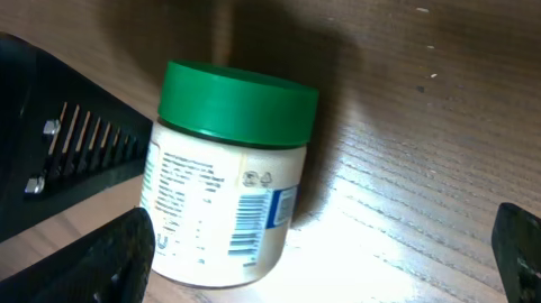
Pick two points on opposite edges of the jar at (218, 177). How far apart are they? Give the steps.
True span ≈ 5.9 cm
Endpoints: (147, 162), (296, 195)
Span in the image = sqrt((296 - 147)^2 + (195 - 162)^2) = 153 px
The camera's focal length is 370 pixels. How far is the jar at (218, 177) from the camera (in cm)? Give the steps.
Depth = focal length * true span / span in the image = 370 * 5.9 / 153 = 14.3 cm
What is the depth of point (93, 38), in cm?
23.1
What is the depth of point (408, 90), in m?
0.173
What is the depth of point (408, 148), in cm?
17.4
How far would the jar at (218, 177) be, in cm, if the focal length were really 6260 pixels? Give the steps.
Depth = focal length * true span / span in the image = 6260 * 5.9 / 153 = 241.4 cm
